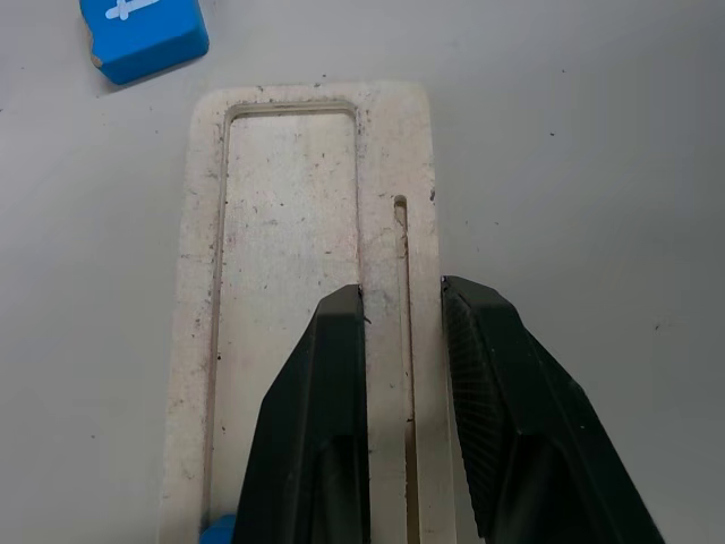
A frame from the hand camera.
distance from camera to pixel [329, 142] = 11.1 centimetres
pixel [685, 346] distance from pixel [510, 217] = 4.7 centimetres
pixel [510, 217] camera range = 10.5 centimetres
pixel [685, 346] distance from lens = 9.7 centimetres
camera depth of pixel [564, 70] = 11.4 centimetres
pixel [266, 129] range from camera = 11.3 centimetres
pixel [108, 355] z-depth = 10.5 centimetres
pixel [236, 108] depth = 11.4 centimetres
